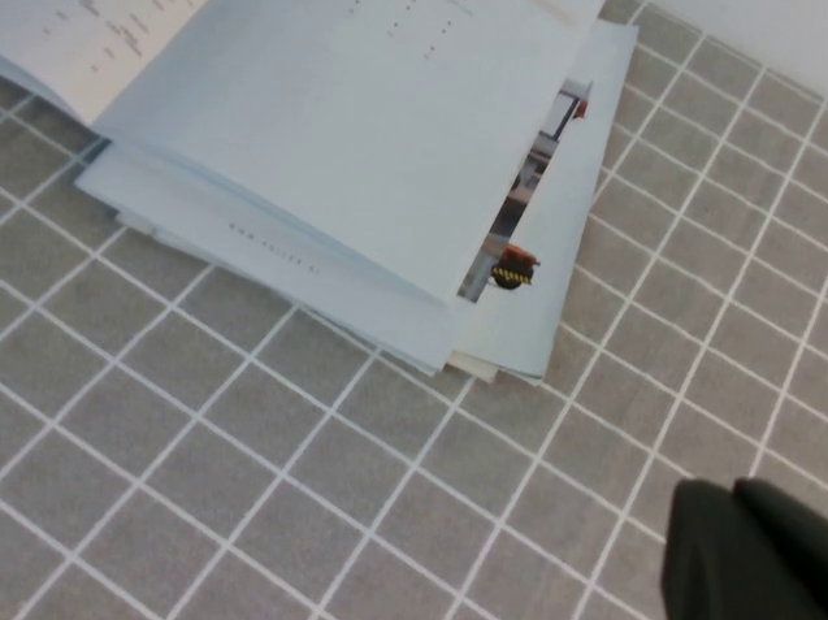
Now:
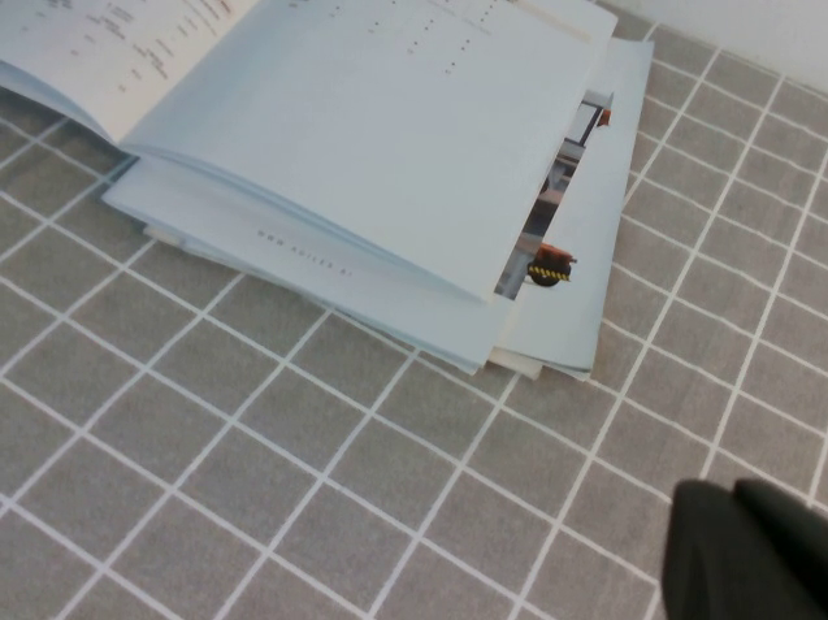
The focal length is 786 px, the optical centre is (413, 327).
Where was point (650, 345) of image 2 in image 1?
[603, 349]
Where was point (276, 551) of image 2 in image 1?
[235, 544]
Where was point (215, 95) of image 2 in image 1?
[189, 77]
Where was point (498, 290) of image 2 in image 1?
[461, 292]
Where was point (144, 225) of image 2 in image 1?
[116, 212]
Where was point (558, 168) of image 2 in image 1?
[530, 164]
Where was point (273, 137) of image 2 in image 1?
[247, 126]
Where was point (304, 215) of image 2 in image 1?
[275, 210]
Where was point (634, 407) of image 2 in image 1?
[582, 412]
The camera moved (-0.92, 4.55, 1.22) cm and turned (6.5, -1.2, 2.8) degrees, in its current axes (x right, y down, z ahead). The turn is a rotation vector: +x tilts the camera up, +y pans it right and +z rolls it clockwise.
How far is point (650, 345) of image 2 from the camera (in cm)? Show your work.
Same point in image 1: (603, 349)
Lens distortion: small
With the camera's turn undone = (603, 349) rotated by (-6.5, 1.2, -2.8) degrees = (625, 429)
Shift in y = 429 − 345 = 84 px
Pixels from centre = 429 − 327 = 102 px
Depth = (focal length × move down − pixels from centre × move ahead) ÷ shift = (786 × 4.55 − 102 × 1.22) ÷ 84 = (3576.3 − 124.44) ÷ 84 = 3451.86 ÷ 84 = 41.1 cm
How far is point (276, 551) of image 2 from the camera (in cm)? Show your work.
Same point in image 1: (235, 544)
Lens distortion: small
With the camera's turn undone = (235, 544) rotated by (-6.5, 1.2, -2.8) degrees = (259, 651)
Shift in y = 651 − 551 = 100 px
Pixels from centre = 651 − 327 = 324 px
Depth = (focal length × move down − pixels from centre × move ahead) ÷ shift = (786 × 4.55 − 324 × 1.22) ÷ 100 = (3576.3 − 395.28) ÷ 100 = 3181.02 ÷ 100 = 31.8 cm
